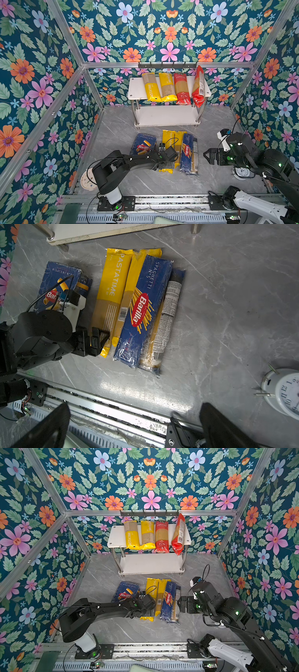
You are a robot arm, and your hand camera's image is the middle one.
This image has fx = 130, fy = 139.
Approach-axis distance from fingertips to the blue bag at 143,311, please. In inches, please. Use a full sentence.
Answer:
Moving straight along its axis, the tool tip reaches the level of the blue bag at 143,311 after 9.6 in.
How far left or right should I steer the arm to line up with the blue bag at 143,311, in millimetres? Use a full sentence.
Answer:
Seen from the wrist camera, the blue bag at 143,311 is offset from the fingertips by 25 mm to the right.
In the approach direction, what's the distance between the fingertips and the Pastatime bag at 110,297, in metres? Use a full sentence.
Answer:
The approach depth from the fingertips to the Pastatime bag at 110,297 is about 0.338 m.
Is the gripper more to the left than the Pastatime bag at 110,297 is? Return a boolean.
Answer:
False
